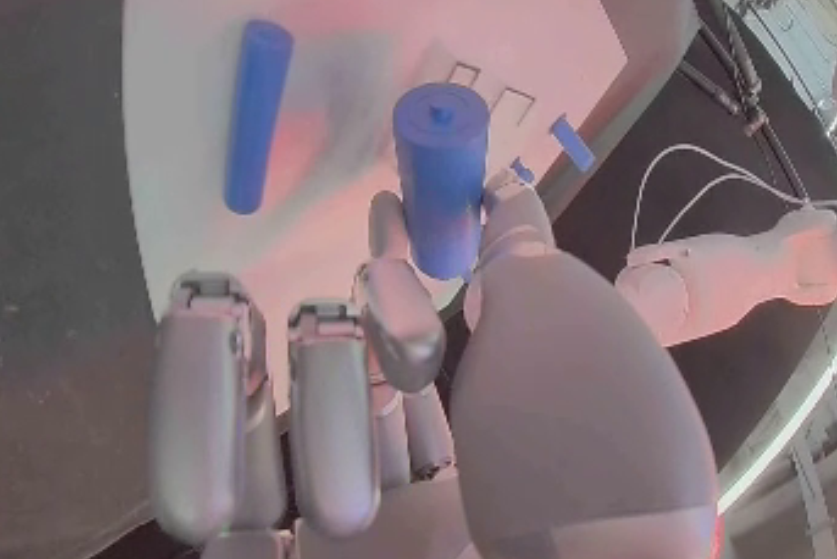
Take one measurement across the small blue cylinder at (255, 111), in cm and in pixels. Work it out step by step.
Real size: about 4.9 cm
Opposite edges: (239, 213), (270, 23)
Apparent size = sqrt((270 - 239)^2 + (213 - 23)^2) = 193 px
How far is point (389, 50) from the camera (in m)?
0.111
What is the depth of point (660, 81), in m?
0.524
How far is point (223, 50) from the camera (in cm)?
6.8
